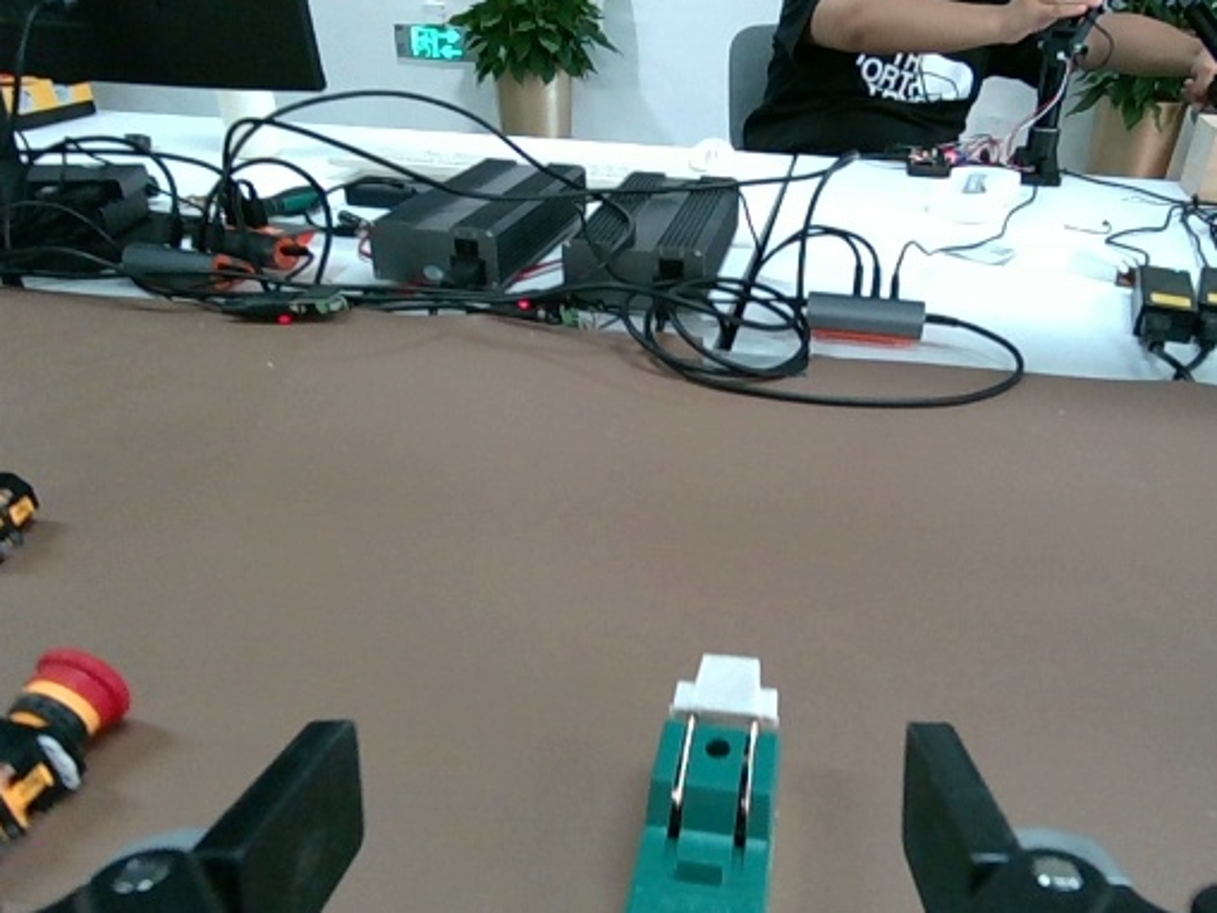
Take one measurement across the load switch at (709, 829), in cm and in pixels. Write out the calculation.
True size ≈ 4.3 cm
Endpoints: (644, 824), (772, 835)
Apparent size = √((772 - 644)² + (835 - 824)²) = 128 px
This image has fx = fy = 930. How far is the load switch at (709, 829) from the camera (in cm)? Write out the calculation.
Depth = focal length × true size / apparent size = 930 × 4.3 / 128 = 31.2 cm
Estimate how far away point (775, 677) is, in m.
0.42
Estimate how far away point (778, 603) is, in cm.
45.8
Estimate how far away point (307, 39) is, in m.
0.81
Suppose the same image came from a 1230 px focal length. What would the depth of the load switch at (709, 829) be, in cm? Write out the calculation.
Depth = focal length × true size / apparent size = 1230 × 4.3 / 128 = 41.3 cm
